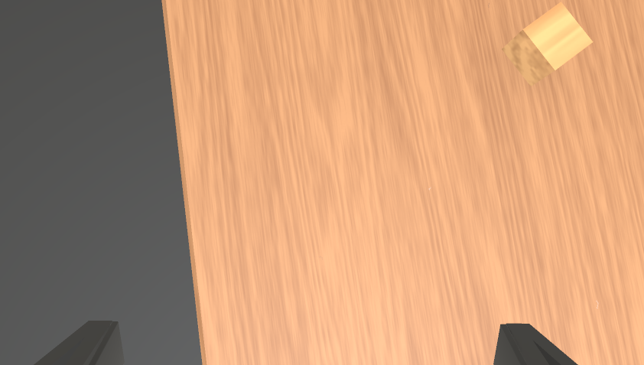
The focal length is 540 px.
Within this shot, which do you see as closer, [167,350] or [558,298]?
[558,298]

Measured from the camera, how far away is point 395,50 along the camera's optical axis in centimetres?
23.6

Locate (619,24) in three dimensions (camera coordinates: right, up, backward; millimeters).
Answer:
(135, 72, -247)

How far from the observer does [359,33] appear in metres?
0.236

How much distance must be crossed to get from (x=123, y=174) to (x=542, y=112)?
0.727m

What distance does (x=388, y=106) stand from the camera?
0.763ft

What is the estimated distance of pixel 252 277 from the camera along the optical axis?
21.8cm

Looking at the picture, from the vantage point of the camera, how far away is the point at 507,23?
9.55 inches

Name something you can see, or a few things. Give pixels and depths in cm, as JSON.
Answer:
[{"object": "block", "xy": [546, 44], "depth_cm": 22.0}]

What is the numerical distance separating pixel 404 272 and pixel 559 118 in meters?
0.097

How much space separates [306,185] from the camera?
225 mm

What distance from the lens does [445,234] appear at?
0.227 meters

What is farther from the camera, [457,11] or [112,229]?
[112,229]

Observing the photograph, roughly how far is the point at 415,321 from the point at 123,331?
0.698 meters

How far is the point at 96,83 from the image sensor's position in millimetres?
858

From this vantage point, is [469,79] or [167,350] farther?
[167,350]

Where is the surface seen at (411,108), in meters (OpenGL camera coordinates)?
(0.038, 0.032, -0.233)

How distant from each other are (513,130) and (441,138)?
0.106ft
